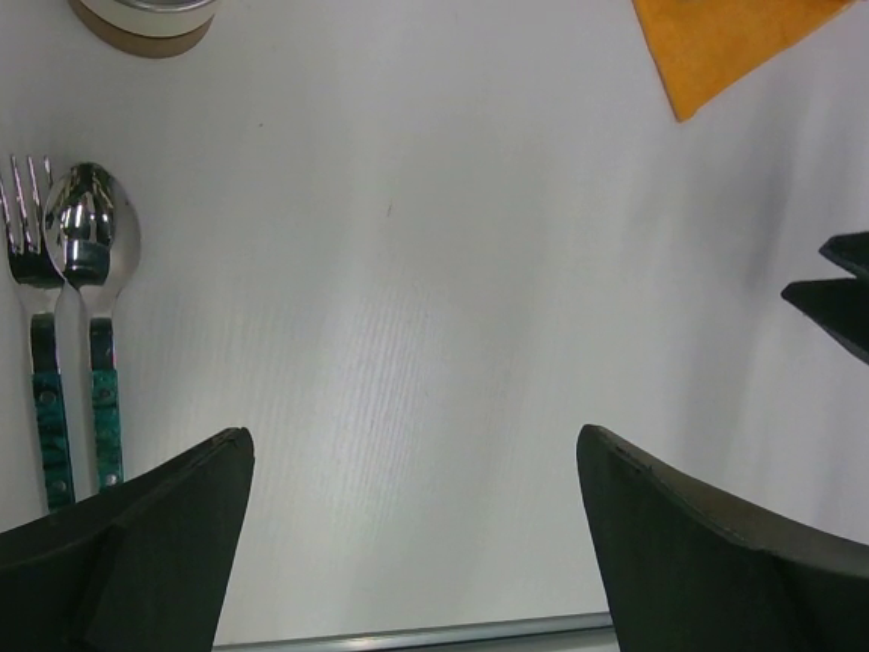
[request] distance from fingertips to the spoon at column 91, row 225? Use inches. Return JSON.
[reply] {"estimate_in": 7.8}
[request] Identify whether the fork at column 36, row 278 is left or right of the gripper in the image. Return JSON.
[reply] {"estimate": "left"}
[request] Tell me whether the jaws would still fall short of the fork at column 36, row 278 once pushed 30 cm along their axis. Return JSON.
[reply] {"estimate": false}
